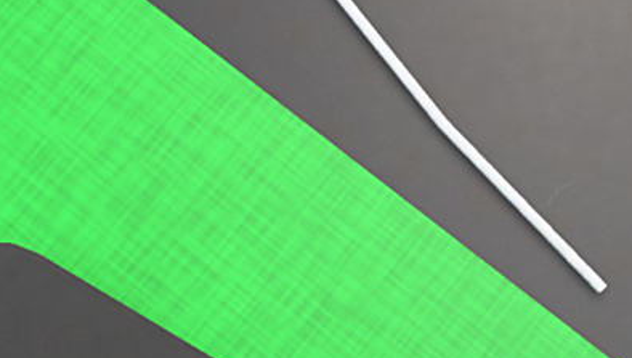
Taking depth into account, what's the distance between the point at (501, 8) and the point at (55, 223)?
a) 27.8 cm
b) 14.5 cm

b

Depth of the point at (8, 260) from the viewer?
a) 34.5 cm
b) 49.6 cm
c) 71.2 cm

b

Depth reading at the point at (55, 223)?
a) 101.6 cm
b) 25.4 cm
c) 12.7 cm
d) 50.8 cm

d

